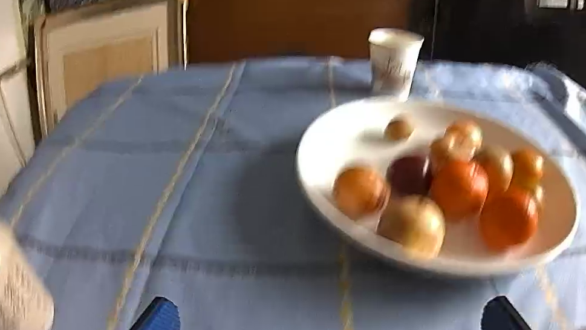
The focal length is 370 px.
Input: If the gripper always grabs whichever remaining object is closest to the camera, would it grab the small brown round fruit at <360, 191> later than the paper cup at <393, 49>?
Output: no
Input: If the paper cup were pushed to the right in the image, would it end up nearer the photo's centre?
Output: no
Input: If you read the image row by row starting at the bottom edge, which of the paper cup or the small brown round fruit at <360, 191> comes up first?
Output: the small brown round fruit
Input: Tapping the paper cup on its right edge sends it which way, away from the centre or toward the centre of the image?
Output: toward the centre
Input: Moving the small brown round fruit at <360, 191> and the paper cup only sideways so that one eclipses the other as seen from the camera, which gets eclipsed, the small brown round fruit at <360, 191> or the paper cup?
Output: the paper cup
